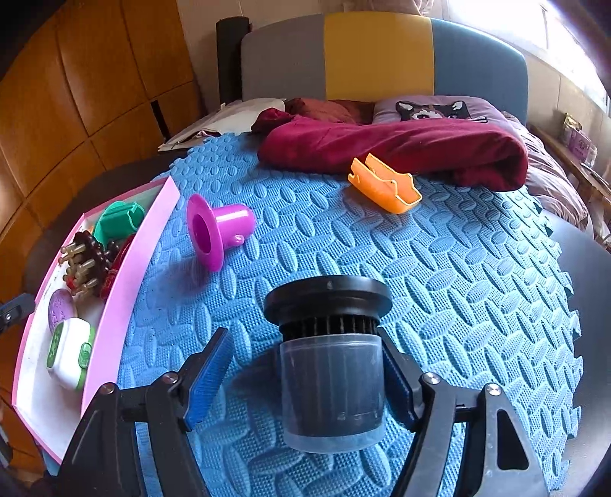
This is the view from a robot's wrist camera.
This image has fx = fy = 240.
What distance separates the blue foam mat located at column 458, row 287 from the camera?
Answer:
Approximately 13.5 centimetres.
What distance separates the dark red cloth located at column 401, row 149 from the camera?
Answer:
Approximately 19.6 centimetres.
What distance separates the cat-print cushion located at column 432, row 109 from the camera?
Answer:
Approximately 44.1 centimetres.
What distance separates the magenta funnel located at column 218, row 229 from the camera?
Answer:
Approximately 13.6 centimetres.
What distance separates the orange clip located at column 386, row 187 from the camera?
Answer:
Approximately 16.9 centimetres.
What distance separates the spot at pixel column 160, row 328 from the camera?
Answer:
Approximately 14.3 centimetres.
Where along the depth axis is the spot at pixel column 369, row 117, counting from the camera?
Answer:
Approximately 59.5 centimetres.
